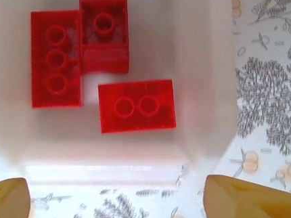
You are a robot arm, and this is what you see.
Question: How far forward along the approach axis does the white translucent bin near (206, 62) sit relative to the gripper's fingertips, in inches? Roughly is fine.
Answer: 2 inches

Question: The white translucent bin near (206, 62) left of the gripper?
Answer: No

